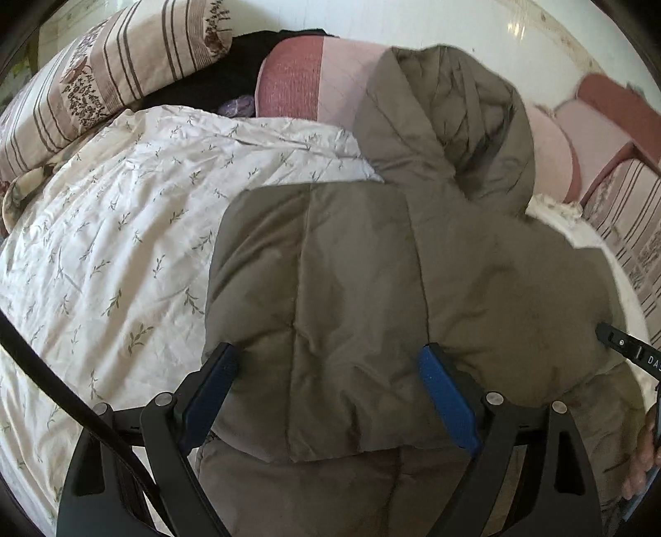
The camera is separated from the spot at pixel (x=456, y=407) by 6.9 centimetres.
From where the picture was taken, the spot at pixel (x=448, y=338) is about 10.9 centimetres away.
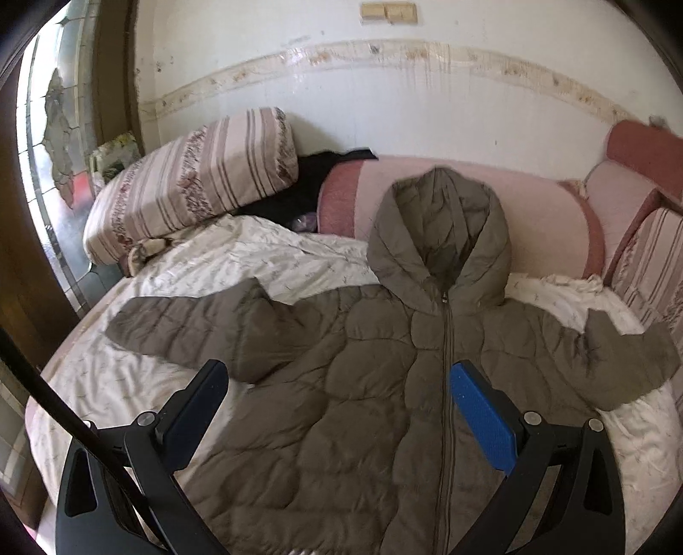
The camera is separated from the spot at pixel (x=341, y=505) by 18.7 centimetres.
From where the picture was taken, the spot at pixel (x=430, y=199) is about 49.2 centimetres away.
